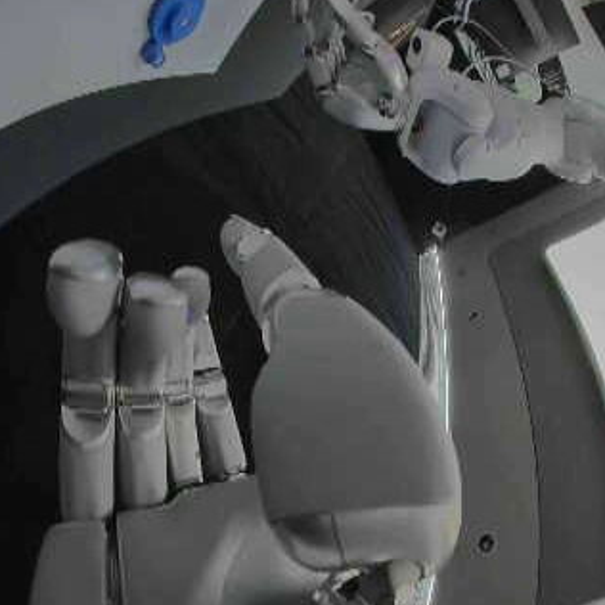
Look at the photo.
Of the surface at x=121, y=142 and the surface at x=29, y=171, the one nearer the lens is the surface at x=29, y=171.
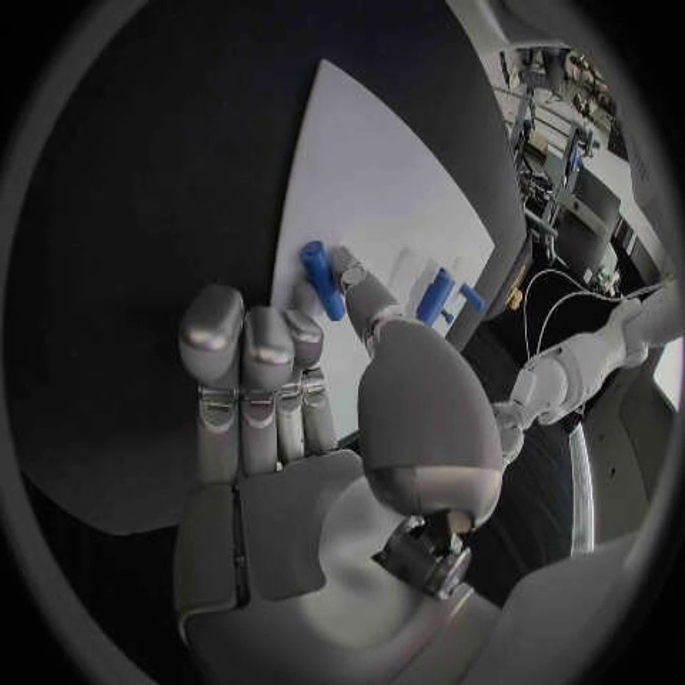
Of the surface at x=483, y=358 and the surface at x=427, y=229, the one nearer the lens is the surface at x=427, y=229.
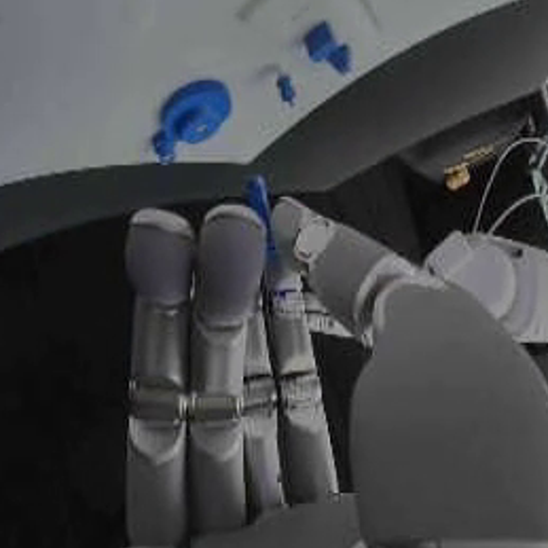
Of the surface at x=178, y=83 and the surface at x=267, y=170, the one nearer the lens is the surface at x=178, y=83.
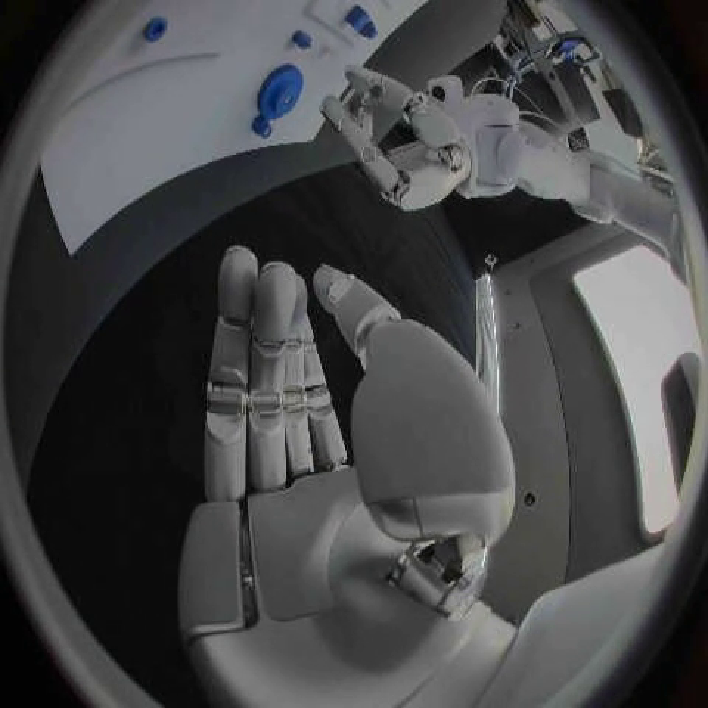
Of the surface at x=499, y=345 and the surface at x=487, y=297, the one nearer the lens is the surface at x=499, y=345.
